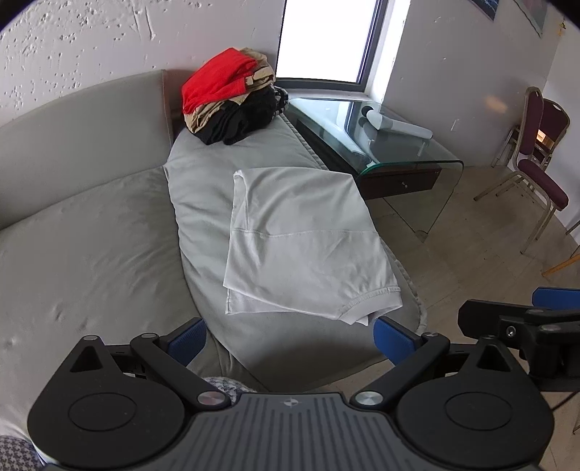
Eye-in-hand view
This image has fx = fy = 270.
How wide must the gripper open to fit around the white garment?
22.1cm
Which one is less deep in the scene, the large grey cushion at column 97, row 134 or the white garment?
The white garment
